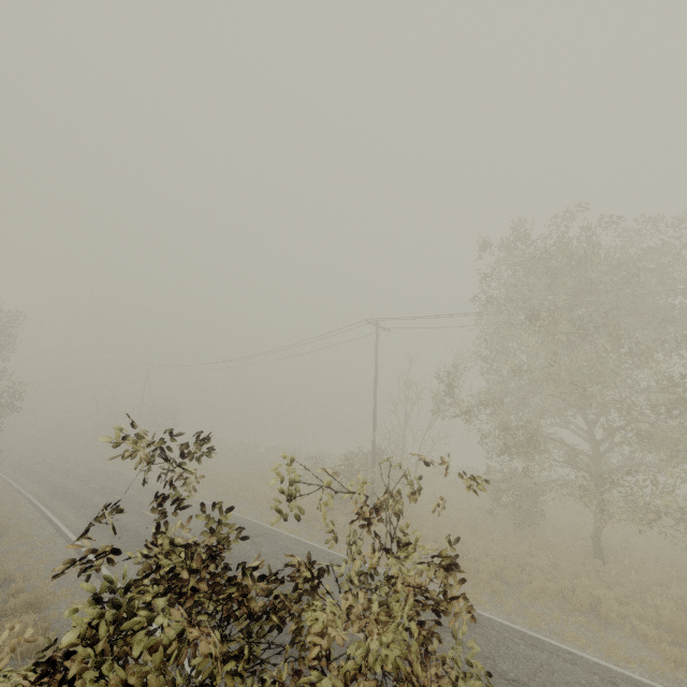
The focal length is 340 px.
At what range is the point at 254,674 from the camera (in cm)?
347

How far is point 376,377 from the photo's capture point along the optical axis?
22797mm

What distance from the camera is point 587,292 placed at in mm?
13070

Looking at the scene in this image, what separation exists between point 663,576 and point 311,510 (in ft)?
55.6

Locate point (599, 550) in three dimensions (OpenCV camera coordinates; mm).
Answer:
(10778, 8699, 14461)

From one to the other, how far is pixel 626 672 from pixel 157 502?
1197 cm

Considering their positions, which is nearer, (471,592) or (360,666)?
(360,666)

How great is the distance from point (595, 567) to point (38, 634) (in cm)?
1826

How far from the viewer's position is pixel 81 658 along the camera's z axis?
209cm

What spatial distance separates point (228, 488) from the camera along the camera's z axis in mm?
25172

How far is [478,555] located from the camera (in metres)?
14.9

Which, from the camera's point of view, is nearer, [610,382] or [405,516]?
[610,382]

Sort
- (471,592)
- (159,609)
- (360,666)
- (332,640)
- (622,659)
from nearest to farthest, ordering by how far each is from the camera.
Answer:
(159,609), (360,666), (332,640), (622,659), (471,592)

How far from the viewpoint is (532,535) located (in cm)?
1762

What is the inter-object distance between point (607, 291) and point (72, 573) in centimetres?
2325

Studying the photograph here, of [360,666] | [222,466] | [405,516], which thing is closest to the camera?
[360,666]

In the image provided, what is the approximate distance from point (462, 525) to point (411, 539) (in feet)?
10.1

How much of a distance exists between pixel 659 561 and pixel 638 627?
213 inches

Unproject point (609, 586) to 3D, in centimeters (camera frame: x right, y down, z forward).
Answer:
(990, 906, 1280)

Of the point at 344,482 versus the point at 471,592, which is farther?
the point at 344,482

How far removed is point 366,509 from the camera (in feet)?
14.4

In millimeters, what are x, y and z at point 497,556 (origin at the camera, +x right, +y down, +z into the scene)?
(6593, 9121, 14703)
